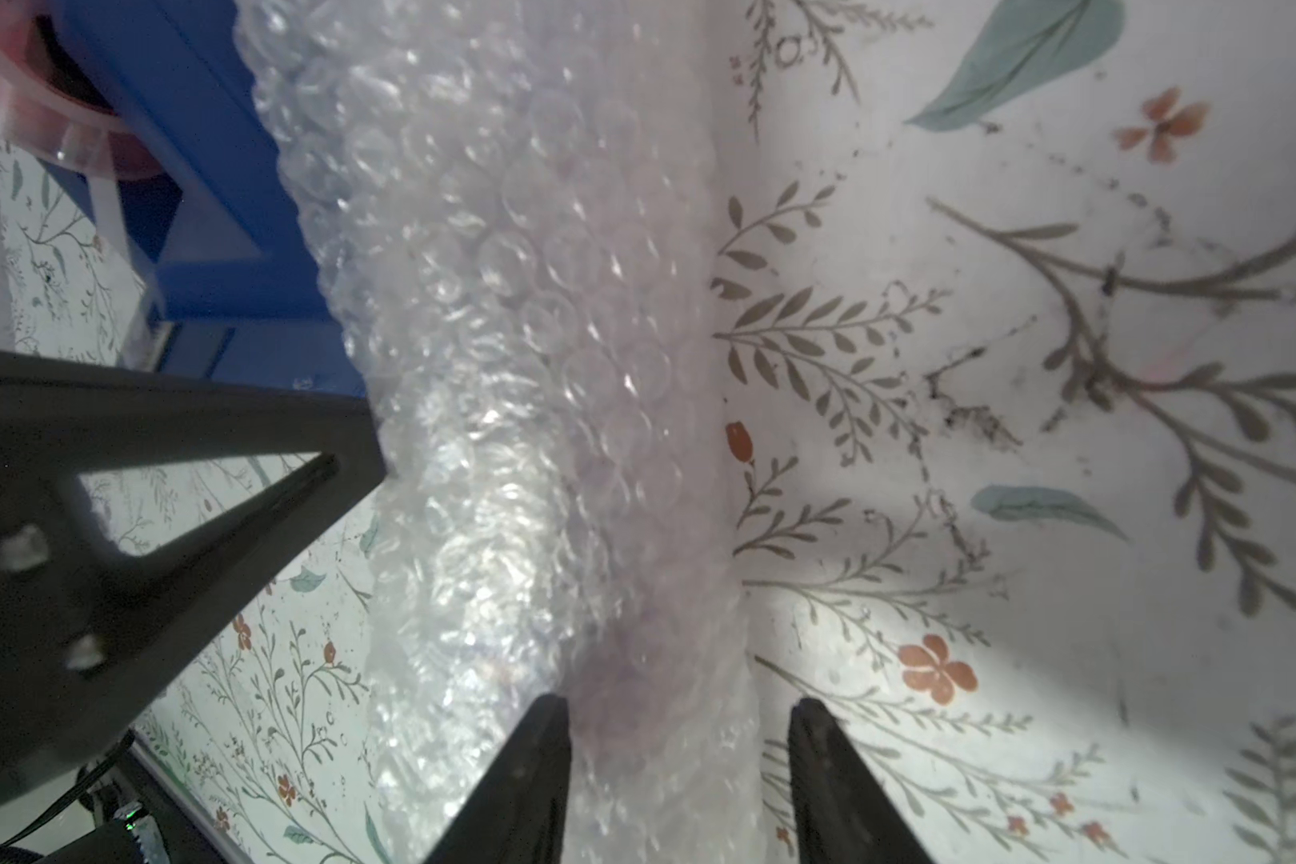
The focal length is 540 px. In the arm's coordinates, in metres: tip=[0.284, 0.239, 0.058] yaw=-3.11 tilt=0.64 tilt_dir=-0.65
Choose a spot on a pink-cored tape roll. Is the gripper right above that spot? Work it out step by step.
Pink-cored tape roll: at (63, 130)
Going straight down, the gripper lands at: (771, 631)
Offset right in the image: about -0.177 m
Offset up in the image: about 0.121 m
Image right, in the arm's axes = (cos(yaw), sin(yaw)) = (cos(-3.11), sin(-3.11)) = (-1.000, -0.032)
Image up, in the arm's axes = (-sin(yaw), cos(yaw)) = (0.032, -1.000)
Move = offset right * image right + offset up * image up = -0.177 * (-1.000, -0.032) + 0.121 * (0.032, -1.000) = (0.181, -0.115) m
Target = tip + move = (0.284, 0.239) + (0.181, -0.115) = (0.465, 0.124) m
Distance to move = sqrt(0.181^2 + (-0.115)^2) = 0.214 m
Lined up (within 0.02 m)? 0.214 >= 0.02, so no
